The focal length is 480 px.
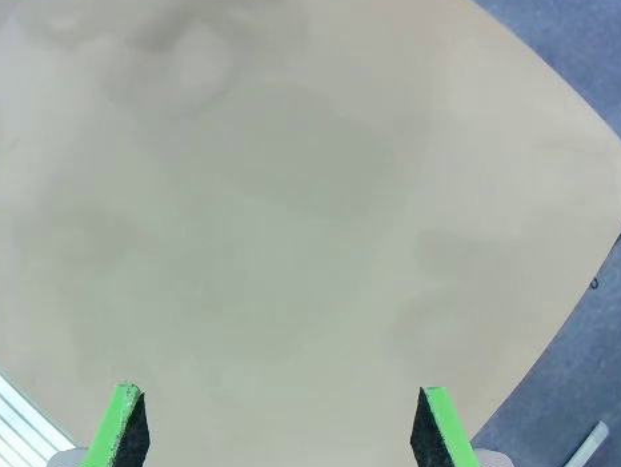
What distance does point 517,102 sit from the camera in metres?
0.434

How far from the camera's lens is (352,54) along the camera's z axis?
1.419 feet

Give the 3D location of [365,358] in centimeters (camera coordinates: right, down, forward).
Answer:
(5.1, 11.2, 42.8)

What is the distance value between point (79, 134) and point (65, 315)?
0.178 meters

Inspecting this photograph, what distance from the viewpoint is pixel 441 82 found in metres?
0.433

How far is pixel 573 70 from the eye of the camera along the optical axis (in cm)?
132.6

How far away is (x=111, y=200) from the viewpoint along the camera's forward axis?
427mm

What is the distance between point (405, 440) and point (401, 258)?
0.174 metres

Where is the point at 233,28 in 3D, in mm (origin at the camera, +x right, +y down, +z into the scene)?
(-70, -197, 432)

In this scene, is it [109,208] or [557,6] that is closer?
[109,208]

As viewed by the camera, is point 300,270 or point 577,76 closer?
point 300,270

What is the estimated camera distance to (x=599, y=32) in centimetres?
133.1

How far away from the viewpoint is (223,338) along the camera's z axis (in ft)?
1.397

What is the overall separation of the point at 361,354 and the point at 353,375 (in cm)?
2.1

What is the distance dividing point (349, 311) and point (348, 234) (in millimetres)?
69

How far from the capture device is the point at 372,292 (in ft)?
1.408

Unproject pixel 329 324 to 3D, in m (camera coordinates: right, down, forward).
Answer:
(0.018, 0.081, 0.428)

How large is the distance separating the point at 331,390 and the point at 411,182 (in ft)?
0.663

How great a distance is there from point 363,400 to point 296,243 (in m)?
0.157

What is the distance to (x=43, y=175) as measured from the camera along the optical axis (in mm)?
426

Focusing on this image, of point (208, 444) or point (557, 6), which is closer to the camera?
point (208, 444)
